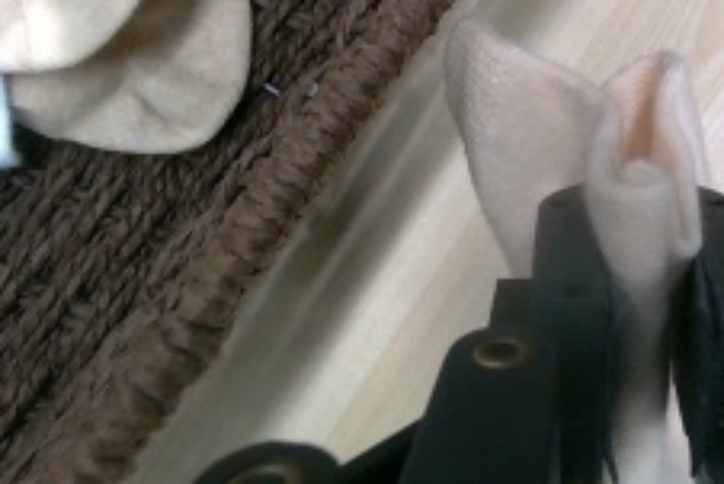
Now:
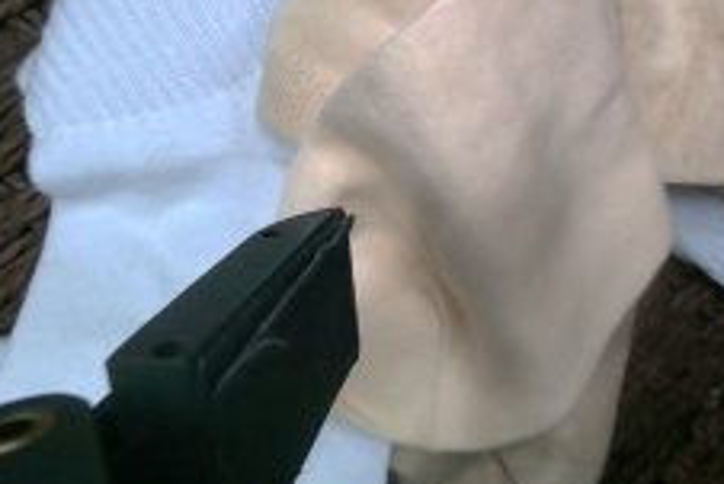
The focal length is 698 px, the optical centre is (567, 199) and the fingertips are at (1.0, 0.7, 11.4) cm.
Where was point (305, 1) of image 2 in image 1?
out of view
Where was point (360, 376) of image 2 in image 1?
out of view
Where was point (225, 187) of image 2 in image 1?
out of view
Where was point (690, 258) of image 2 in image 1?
out of view
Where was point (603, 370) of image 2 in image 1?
[223, 5]
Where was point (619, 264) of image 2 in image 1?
out of view
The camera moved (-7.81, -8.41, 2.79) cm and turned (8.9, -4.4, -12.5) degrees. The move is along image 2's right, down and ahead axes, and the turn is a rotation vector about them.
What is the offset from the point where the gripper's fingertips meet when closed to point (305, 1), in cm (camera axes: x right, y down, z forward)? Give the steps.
Same point in image 1: out of view, so can't triangulate
Depth: about 14.1 cm
Right of the camera = (x - centre x) * depth / focal length = (305 - 567) * 14.1 / 698 = -5.3 cm
Down from the camera = (y - centre y) * depth / focal length = (1 - 199) * 14.1 / 698 = -4.0 cm
Offset = (right, down, depth) - fingertips = (-5.3, -4.0, 14.1) - (1.0, 0.7, 11.4) = (-6.3, -4.7, 2.7) cm
Between the fingers? no
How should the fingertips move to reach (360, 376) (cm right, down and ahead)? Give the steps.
Same point in image 1: out of view, so can't triangulate
Depth: about 14.8 cm
Right of the camera = (x - centre x) * depth / focal length = (360 - 567) * 14.8 / 698 = -4.4 cm
Down from the camera = (y - centre y) * depth / focal length = (376 - 199) * 14.8 / 698 = 3.8 cm
Offset = (right, down, depth) - fingertips = (-4.4, 3.8, 14.8) - (1.0, 0.7, 11.4) = (-5.4, 3.1, 3.4) cm
Between the fingers? no
